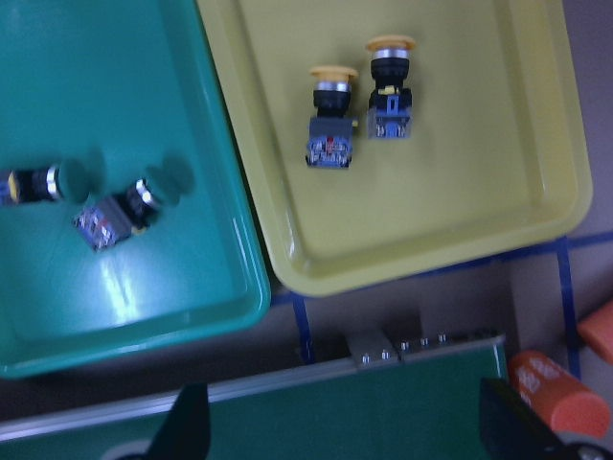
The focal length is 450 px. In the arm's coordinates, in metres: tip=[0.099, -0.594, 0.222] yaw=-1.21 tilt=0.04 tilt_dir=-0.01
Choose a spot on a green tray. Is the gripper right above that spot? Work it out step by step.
Green tray: at (109, 86)
Going straight down, the gripper lands at: (320, 284)
Gap right in the image ~ -0.166 m
Gap up in the image ~ 0.163 m
Image right, in the arm's axes = (cos(yaw), sin(yaw)) = (cos(-1.21), sin(-1.21)) = (0.353, -0.936)
Image up, in the arm's axes = (-sin(yaw), cos(yaw)) = (0.936, 0.353)
Move = gap right * image right + gap up * image up = -0.166 * (0.353, -0.936) + 0.163 * (0.936, 0.353) = (0.094, 0.213) m
Target = tip + move = (0.099, -0.594) + (0.094, 0.213) = (0.193, -0.381) m
Distance to move = sqrt(0.094**2 + 0.213**2) = 0.233 m
Lined up (within 0.02 m)? 0.233 >= 0.02, so no
